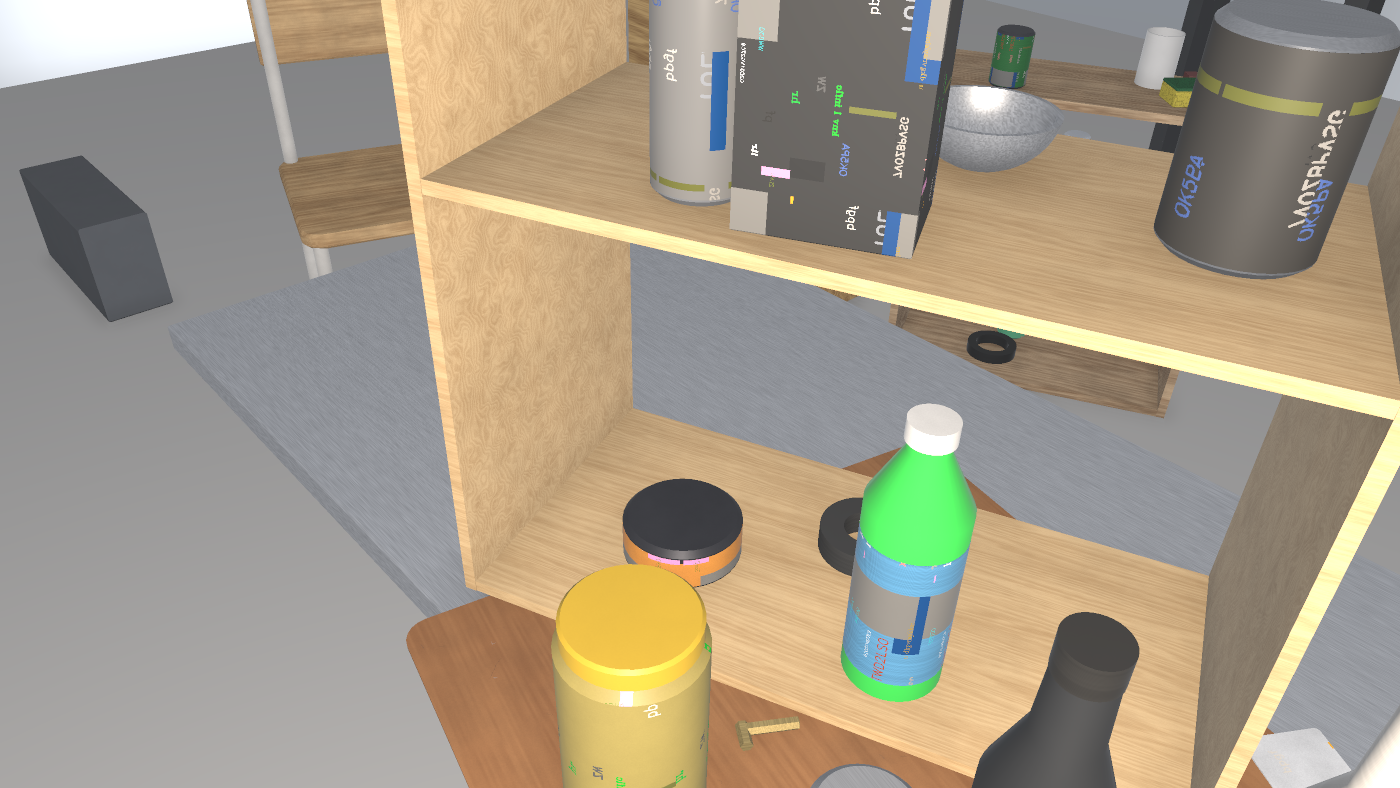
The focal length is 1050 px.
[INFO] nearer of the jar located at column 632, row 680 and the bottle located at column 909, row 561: the jar
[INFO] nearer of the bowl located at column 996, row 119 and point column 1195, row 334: point column 1195, row 334
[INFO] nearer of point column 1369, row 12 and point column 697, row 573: point column 1369, row 12
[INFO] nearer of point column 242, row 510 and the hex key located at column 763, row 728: the hex key located at column 763, row 728
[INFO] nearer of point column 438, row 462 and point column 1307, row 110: point column 1307, row 110
